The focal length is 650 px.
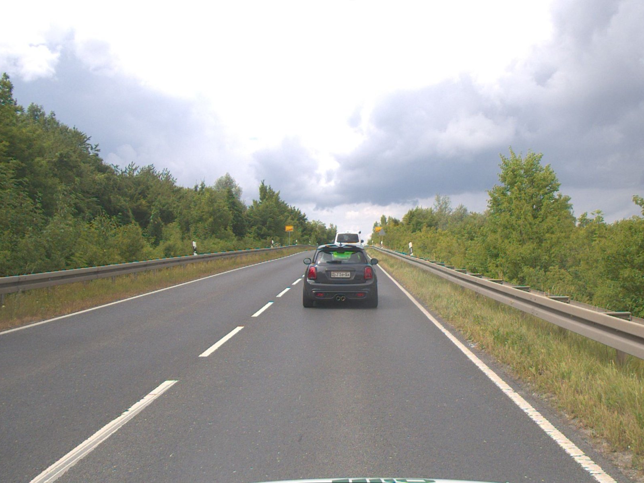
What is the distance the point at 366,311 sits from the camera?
14.2 m

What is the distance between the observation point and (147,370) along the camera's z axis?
779 cm

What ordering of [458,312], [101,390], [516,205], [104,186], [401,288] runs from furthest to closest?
[104,186] → [401,288] → [516,205] → [458,312] → [101,390]

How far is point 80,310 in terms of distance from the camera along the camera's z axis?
1405 cm

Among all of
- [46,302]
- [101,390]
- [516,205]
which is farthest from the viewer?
[516,205]

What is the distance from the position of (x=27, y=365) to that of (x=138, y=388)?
219 centimetres

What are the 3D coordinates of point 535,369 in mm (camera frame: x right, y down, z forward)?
(2394, 1361, 7181)

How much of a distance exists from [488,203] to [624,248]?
39.6ft

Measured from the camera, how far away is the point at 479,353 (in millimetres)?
8911

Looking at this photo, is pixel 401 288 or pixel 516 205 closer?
pixel 516 205

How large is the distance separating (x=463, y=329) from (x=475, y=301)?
1888 millimetres

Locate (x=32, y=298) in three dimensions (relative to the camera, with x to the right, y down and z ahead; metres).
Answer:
(-6.32, 1.19, 14.51)

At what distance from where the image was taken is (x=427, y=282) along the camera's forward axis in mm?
20307

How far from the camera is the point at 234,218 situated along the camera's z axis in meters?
59.0

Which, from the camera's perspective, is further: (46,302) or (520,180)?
(520,180)

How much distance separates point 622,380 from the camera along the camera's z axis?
5962mm

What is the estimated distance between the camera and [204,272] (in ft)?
88.2

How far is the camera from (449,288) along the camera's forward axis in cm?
1709

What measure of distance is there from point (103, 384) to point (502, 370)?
455cm

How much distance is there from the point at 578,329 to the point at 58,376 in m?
5.92

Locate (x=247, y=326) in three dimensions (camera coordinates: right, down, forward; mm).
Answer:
(-1337, 1450, 11744)

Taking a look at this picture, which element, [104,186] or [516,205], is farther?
[104,186]

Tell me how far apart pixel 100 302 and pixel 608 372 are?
11955mm
